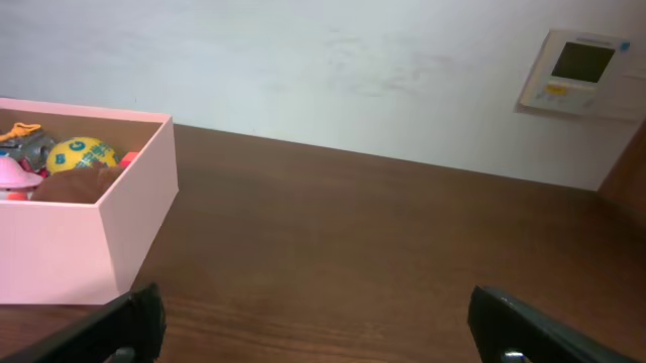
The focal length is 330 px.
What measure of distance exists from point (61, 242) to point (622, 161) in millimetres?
841

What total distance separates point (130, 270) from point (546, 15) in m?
0.66

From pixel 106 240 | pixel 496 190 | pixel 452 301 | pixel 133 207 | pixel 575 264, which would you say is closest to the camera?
pixel 106 240

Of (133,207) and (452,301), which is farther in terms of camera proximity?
(452,301)

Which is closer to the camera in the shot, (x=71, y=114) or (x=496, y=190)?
(x=71, y=114)

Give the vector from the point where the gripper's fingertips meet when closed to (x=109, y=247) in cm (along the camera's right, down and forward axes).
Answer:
(-15.5, 1.5, 14.5)

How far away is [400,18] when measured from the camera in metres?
0.52

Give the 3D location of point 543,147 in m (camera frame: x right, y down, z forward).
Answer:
(0.419, -0.061, 0.609)

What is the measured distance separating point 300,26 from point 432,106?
0.27 meters

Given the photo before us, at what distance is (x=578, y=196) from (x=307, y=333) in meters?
0.61

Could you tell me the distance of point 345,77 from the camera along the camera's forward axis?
567 mm

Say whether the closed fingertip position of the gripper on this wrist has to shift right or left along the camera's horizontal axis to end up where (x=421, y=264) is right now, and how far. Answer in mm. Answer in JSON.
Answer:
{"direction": "right", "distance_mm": 116}

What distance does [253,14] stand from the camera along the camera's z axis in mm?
527

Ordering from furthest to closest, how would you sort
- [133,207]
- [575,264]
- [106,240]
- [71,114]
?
[575,264]
[71,114]
[133,207]
[106,240]

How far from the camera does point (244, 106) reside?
0.60 m

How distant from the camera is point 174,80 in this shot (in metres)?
0.58

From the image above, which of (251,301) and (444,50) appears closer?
(251,301)

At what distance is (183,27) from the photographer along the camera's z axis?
1.775 feet

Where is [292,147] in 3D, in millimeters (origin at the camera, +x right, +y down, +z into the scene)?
(-51, -59, 598)

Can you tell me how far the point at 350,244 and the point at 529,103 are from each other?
1.408 feet

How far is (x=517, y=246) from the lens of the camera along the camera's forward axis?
1.425ft

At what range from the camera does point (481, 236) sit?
44.3cm

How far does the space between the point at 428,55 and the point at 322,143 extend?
9.41 inches

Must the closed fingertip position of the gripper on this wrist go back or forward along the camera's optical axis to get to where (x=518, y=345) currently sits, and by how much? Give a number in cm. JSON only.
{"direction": "back", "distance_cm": 2.0}

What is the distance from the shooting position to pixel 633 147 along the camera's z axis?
23.29 inches

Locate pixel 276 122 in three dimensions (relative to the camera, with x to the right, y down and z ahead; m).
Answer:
(-0.082, -0.108, 0.613)

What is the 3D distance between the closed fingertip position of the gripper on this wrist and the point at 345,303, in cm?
23.1
